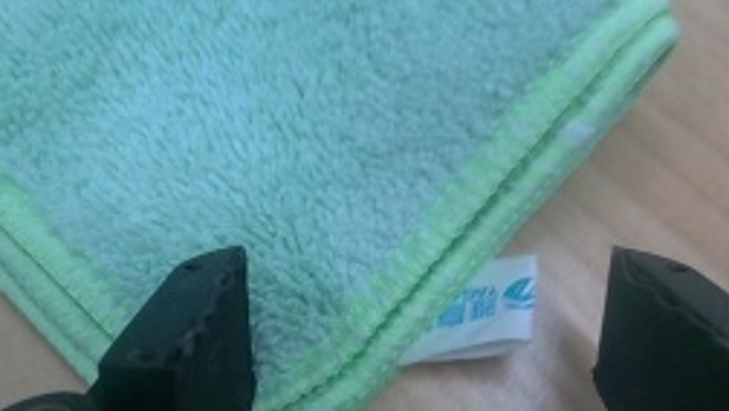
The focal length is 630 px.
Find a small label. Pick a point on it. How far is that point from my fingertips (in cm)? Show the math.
Where the fingertips would meet: at (421, 305), depth ≈ 11.2 cm
Small label: at (481, 314), depth ≈ 11.5 cm
Ahead = object depth - fingertip depth = 11.5 - 11.2 = 0.3 cm
Right of the fingertips ≈ 1.1 cm
Down from the fingertips ≈ 0.2 cm
Distance = √(ahead² + right² + down²) = √(0.3² + 1.1² + 0.2²) = 1.2 cm
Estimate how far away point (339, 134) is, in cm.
12.1
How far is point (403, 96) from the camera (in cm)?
12.0
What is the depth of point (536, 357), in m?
0.116
